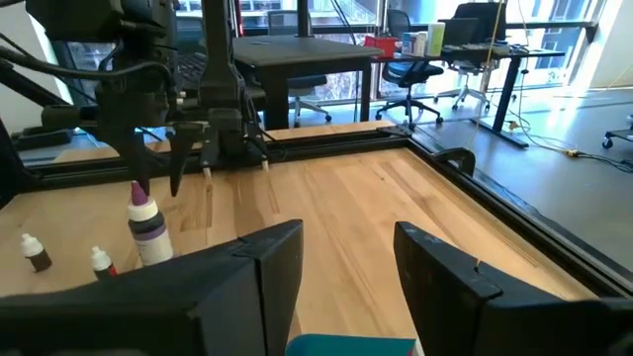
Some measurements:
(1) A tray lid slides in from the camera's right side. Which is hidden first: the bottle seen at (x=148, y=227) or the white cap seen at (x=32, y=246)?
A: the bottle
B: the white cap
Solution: A
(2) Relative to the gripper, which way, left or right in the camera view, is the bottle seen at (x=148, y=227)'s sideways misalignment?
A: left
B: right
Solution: A
